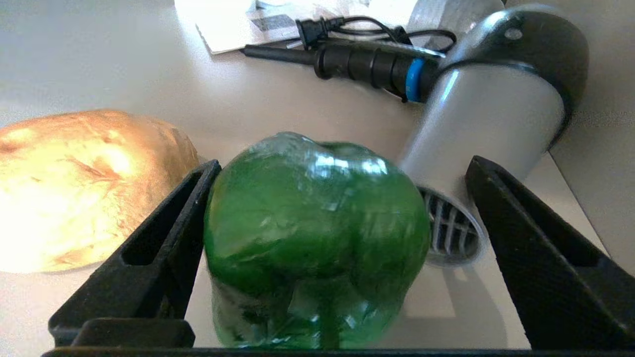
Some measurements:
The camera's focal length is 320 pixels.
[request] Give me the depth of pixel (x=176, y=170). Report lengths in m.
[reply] Around 0.148 m
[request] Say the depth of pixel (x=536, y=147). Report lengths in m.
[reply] Around 0.157 m
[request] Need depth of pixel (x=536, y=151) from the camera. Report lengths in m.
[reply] Around 0.158 m
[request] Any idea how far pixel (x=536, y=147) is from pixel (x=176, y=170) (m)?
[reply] Around 0.175 m
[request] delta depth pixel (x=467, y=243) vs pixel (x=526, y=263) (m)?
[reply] Around 0.049 m
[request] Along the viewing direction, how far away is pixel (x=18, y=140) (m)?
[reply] Around 0.121 m
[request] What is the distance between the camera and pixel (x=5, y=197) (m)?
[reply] Around 0.112 m
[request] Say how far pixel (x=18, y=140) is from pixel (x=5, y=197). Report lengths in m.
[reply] Around 0.023 m
